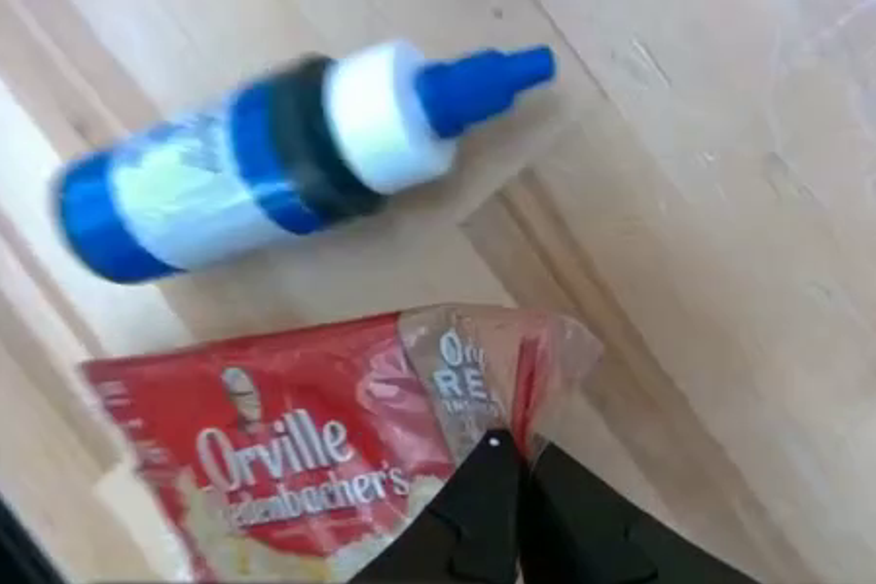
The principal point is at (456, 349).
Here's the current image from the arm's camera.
Operator: What translation vector, in cm, points from the camera to the blue food-colour bottle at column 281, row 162? Axes: x right, y down, z forward.
Robot: (-3.5, -3.7, 12.5)
